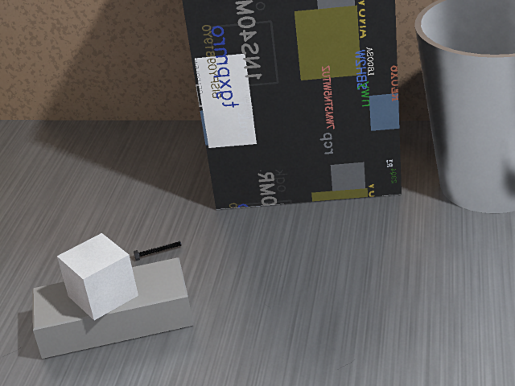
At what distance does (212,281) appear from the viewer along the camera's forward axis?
48.6 cm

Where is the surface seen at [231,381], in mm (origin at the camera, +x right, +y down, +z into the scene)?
(-11, 82, 426)

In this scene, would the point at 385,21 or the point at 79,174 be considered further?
the point at 79,174

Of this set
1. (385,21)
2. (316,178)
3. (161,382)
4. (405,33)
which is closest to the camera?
(161,382)

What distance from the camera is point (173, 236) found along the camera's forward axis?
1.711 feet

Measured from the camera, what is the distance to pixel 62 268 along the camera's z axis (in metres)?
0.446

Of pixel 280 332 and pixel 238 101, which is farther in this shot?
pixel 238 101

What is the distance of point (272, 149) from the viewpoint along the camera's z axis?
20.26 inches

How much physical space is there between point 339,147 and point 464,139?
0.067m

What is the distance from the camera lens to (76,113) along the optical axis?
639mm

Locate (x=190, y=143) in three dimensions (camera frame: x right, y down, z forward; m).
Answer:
(-0.041, -0.030, 0.601)

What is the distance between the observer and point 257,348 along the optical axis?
17.40 inches

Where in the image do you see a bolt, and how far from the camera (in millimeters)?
(155,250), 508 millimeters

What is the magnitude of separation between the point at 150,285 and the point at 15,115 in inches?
9.49

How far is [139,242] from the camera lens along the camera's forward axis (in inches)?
20.48

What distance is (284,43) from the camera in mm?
480

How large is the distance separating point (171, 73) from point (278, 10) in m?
0.152

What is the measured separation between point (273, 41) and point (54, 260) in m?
0.163
